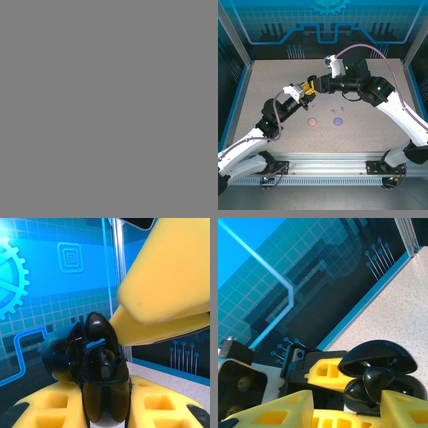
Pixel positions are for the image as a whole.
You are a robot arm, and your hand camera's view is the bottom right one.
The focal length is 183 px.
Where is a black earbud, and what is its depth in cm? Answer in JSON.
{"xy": [378, 380], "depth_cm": 9.0}
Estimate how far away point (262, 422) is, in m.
0.070
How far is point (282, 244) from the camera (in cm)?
56.1
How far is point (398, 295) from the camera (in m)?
0.684
